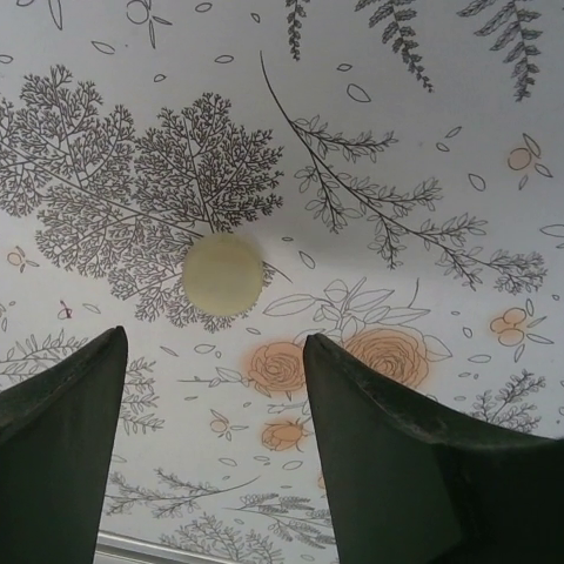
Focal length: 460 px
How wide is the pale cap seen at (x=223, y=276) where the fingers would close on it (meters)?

Approximately 0.031 m

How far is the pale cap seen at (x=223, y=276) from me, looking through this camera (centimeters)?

Approximately 16.9 cm

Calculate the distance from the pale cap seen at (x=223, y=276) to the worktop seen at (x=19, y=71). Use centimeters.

Approximately 9.7 cm

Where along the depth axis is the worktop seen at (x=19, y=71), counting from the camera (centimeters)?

Approximately 14.9 cm

